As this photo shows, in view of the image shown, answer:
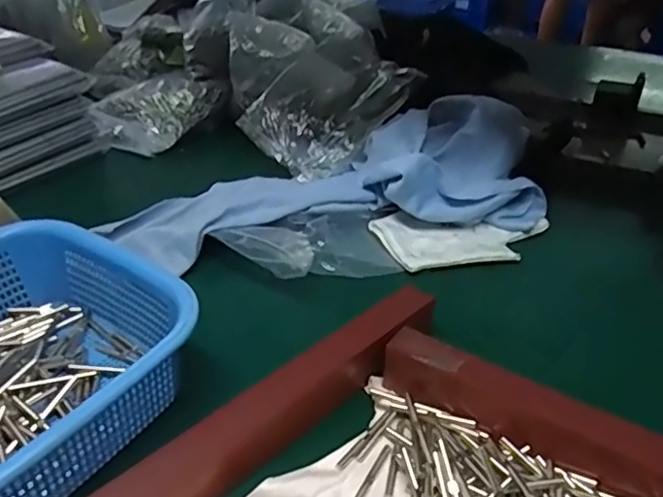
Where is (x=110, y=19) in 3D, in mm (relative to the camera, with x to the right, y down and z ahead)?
(-398, -410, 1045)

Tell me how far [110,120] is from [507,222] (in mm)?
486

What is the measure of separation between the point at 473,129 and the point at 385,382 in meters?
0.293

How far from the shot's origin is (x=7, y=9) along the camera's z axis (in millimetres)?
826

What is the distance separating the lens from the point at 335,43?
0.703m

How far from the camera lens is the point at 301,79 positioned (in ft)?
2.237

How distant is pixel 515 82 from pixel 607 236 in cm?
35.0

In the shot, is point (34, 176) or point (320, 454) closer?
point (320, 454)

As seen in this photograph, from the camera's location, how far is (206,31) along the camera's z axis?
2.512 feet

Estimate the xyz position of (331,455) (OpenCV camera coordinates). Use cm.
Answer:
(0.0, 12.6, 35.5)

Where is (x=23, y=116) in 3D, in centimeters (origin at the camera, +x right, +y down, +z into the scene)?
(-32.7, -14.0, 61.9)

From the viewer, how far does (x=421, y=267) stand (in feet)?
1.658

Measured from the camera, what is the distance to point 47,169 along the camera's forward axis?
65.5cm

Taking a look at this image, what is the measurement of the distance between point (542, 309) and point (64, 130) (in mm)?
584

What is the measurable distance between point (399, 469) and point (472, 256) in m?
0.220

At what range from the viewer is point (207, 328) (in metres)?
0.492

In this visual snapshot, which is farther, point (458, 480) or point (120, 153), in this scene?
point (120, 153)

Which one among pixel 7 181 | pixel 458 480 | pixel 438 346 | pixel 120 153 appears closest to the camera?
pixel 458 480

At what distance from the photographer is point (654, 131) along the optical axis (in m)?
0.676

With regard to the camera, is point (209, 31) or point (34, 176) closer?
point (34, 176)

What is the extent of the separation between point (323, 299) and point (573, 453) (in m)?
0.237

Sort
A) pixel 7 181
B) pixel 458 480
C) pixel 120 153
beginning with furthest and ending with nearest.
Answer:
pixel 120 153 > pixel 7 181 > pixel 458 480

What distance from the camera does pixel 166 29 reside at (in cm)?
84.9
